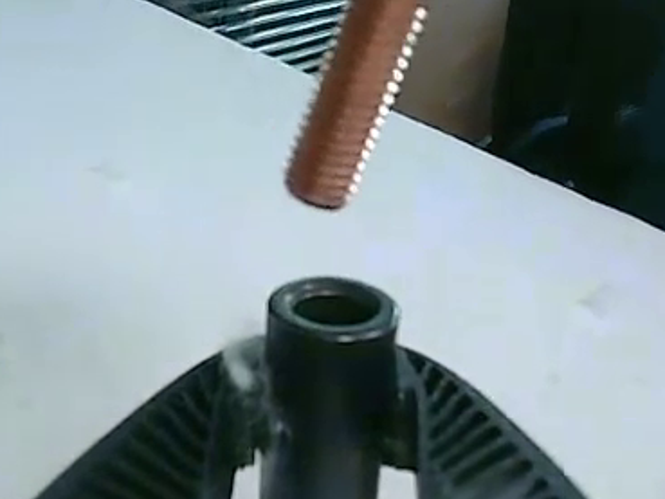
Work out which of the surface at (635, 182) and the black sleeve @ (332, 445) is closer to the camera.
The black sleeve @ (332, 445).
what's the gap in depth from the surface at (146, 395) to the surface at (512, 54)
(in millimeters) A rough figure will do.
About 1152 mm.
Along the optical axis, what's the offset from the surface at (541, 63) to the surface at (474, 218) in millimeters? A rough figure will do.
About -1120 mm.
